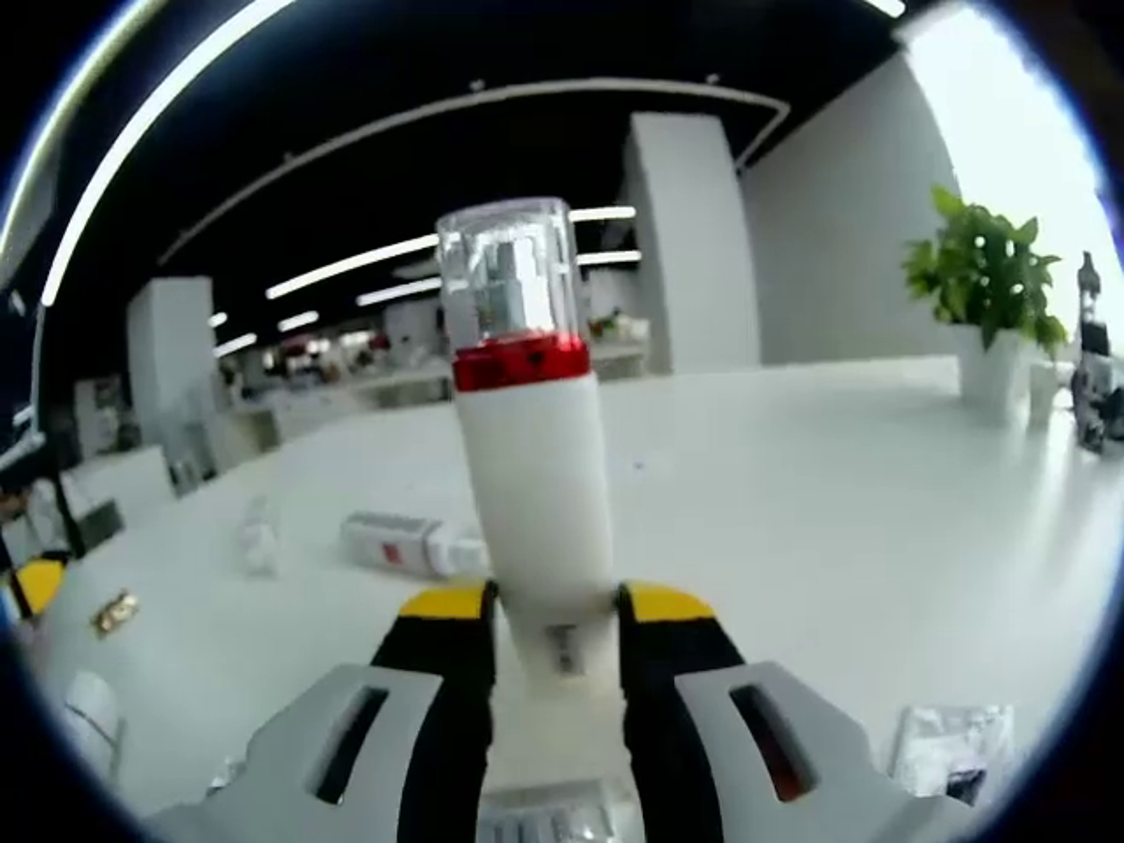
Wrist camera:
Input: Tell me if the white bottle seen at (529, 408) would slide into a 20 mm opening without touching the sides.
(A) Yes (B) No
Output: (B)
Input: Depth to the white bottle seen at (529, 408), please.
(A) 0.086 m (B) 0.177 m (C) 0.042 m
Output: (A)
